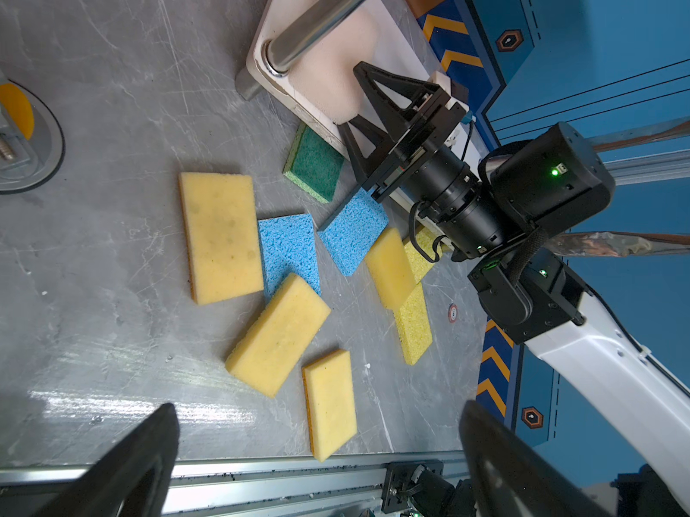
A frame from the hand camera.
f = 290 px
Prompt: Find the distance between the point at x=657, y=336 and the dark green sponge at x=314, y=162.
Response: 32.0 in

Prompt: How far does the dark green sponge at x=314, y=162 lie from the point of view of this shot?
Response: 13.9 in

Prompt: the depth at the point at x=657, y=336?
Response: 26.7 in

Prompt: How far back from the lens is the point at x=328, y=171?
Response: 14.6 in

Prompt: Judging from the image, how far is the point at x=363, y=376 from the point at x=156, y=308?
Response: 12.6 in

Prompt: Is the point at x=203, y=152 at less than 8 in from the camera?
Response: no

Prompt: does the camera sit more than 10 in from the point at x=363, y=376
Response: yes

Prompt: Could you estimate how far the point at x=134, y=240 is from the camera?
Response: 9.3 in

